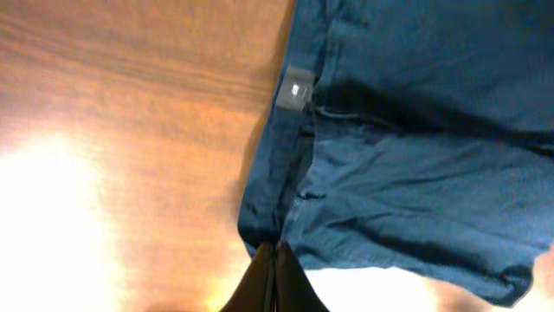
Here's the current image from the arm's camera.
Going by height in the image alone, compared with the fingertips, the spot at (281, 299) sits lower.
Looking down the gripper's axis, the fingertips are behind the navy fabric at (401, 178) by 21.7 cm.
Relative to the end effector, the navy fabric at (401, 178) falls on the right.
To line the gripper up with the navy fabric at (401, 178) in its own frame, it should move 14.6 cm to the right and 9.8 cm down.
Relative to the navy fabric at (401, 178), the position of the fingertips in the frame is lower.
